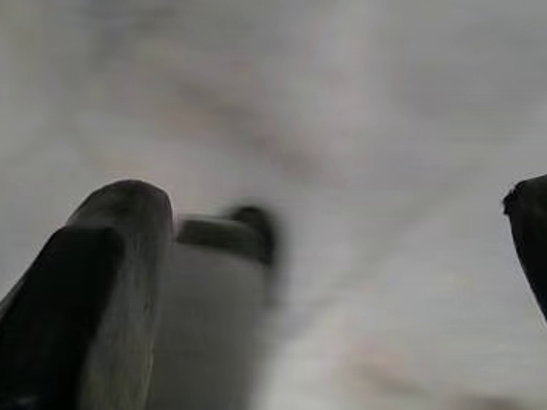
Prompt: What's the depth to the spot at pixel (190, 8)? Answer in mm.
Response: Close to 588mm.

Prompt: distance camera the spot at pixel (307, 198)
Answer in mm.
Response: Roughly 622mm from the viewpoint.

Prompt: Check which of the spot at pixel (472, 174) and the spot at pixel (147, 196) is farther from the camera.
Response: the spot at pixel (472, 174)

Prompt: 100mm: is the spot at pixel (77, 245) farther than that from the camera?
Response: No.

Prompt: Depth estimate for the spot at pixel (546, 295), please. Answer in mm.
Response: It's about 94mm away.

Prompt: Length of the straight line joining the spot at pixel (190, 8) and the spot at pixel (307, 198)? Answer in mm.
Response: Looks like 219mm.

